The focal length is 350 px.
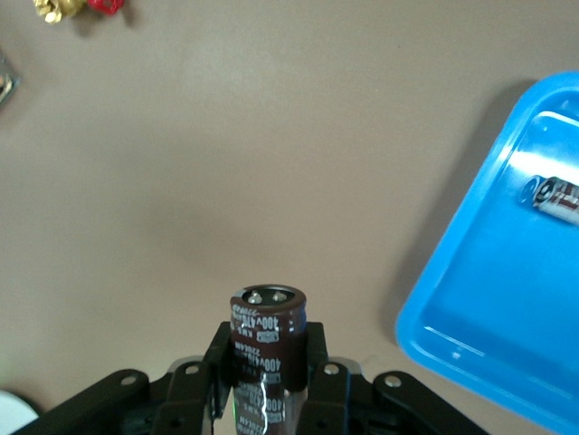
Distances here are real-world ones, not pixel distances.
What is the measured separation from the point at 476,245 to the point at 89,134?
0.41 m

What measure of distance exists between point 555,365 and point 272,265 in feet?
0.91

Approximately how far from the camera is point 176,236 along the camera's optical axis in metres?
0.38

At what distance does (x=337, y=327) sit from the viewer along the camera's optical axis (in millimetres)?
356

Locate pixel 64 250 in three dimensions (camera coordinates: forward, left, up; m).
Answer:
(0.413, 0.270, -0.035)

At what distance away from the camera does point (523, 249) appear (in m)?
0.30

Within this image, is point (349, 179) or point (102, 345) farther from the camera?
point (102, 345)

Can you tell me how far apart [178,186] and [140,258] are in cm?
9.7

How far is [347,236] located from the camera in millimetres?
339

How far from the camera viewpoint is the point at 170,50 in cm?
34.5

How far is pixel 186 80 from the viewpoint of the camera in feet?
1.14

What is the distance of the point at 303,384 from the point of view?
0.441ft

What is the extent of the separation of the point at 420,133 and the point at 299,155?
0.361 feet

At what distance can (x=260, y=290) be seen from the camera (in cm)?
14.6

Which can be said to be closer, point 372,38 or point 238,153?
point 372,38

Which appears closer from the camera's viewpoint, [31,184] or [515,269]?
[515,269]

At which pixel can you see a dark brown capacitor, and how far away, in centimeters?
(266, 331), 12.6 centimeters

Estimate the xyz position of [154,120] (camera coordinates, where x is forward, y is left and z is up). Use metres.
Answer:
(0.360, 0.143, 0.103)
